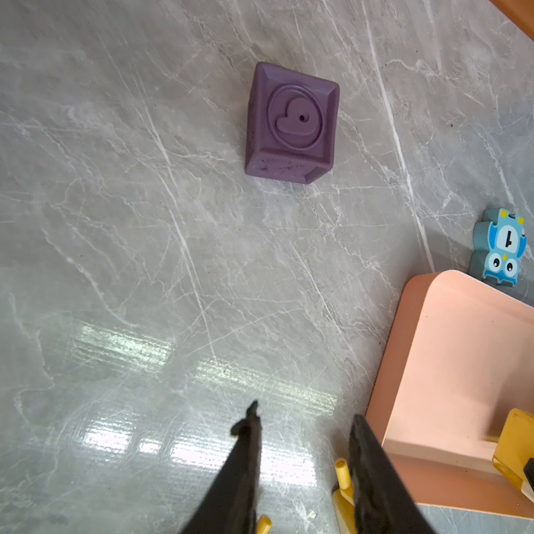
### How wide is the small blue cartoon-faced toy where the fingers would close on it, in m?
0.057 metres.

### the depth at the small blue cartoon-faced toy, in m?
0.300 metres.

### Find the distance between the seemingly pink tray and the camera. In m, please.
0.317 metres.

